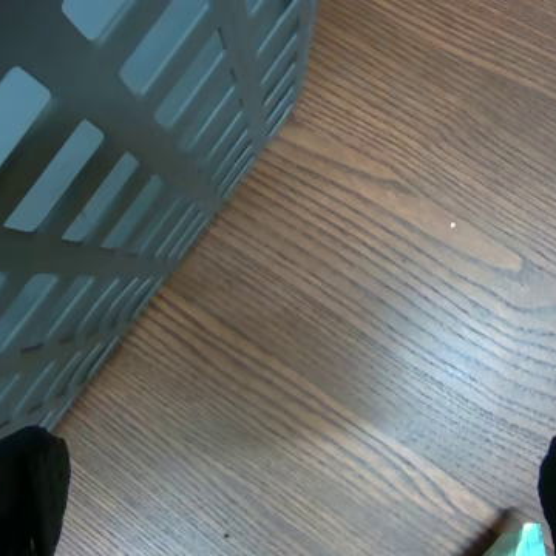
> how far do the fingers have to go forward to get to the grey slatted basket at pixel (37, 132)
Close to 3.4 centimeters.
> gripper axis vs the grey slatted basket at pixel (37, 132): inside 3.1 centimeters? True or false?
false
